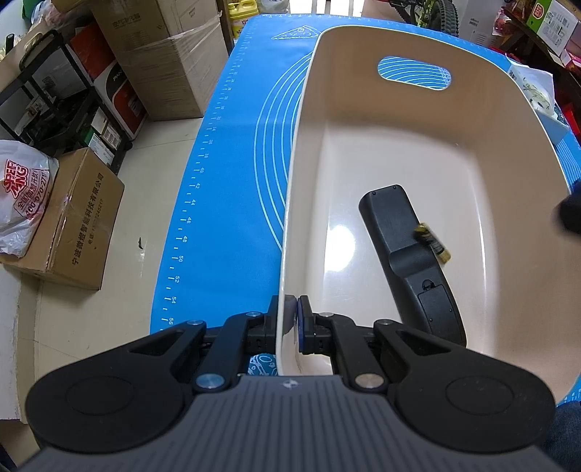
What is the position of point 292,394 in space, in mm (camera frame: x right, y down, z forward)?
(1, 36, 55)

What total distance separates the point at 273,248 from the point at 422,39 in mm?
244

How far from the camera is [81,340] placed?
640 mm

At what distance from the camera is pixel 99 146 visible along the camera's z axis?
0.72 m

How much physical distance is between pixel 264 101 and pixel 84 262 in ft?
2.28

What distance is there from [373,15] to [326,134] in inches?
69.67

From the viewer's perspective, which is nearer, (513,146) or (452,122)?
(513,146)

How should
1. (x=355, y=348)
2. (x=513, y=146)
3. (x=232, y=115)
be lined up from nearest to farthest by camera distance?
(x=355, y=348), (x=513, y=146), (x=232, y=115)

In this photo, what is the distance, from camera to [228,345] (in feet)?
0.25

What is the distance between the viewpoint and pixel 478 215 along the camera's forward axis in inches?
9.11

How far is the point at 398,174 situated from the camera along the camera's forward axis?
253 mm

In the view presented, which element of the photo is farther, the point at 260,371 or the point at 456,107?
the point at 456,107

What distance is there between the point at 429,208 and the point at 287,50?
31.8 centimetres

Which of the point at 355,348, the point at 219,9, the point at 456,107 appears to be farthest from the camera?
the point at 219,9

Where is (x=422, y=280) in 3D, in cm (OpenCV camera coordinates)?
(10.7, 3.5, 19.8)

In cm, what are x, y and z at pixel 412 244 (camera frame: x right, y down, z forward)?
(10.3, 0.6, 21.2)

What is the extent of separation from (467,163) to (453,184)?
0.04 meters

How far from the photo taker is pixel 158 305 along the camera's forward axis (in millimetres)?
223

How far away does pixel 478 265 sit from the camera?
0.21 meters

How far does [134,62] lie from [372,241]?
92.0 cm

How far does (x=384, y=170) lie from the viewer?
10.07 inches

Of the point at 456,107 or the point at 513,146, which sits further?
the point at 456,107

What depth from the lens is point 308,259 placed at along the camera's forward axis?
0.707ft
